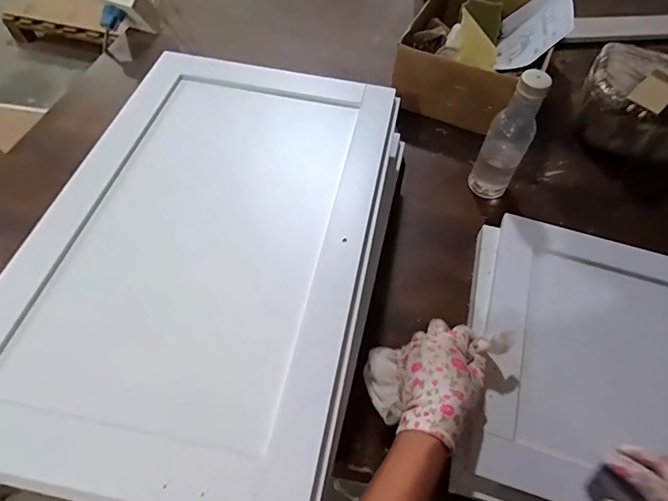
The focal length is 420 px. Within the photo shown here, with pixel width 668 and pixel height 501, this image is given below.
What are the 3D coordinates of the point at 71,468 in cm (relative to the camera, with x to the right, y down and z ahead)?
(-21.4, 17.8, 35.3)

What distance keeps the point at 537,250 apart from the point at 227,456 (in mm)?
469

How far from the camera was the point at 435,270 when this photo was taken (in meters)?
0.62

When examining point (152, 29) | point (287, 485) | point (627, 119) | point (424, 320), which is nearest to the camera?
point (287, 485)

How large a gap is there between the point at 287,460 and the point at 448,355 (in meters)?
0.19

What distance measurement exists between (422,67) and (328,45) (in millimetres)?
367

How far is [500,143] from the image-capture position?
0.60 m

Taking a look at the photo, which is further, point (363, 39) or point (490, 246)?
point (363, 39)

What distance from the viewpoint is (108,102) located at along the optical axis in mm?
785

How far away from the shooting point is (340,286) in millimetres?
466

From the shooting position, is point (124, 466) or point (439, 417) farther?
point (439, 417)

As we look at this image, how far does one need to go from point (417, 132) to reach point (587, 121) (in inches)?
11.37

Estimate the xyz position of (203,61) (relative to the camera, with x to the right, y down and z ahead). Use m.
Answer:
(-0.191, -0.280, 0.627)

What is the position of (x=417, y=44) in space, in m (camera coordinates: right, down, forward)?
(0.153, -0.375, 0.748)

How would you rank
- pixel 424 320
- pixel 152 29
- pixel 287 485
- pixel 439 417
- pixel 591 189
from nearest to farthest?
pixel 287 485 < pixel 439 417 < pixel 424 320 < pixel 591 189 < pixel 152 29

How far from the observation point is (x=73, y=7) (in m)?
2.08

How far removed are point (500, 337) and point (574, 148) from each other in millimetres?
458

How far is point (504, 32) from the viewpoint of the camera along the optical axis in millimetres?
863

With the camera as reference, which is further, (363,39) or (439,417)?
(363,39)

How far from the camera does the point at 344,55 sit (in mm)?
943

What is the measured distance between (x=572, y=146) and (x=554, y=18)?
9.43 inches

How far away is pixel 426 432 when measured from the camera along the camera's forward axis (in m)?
0.38

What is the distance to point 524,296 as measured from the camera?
542mm
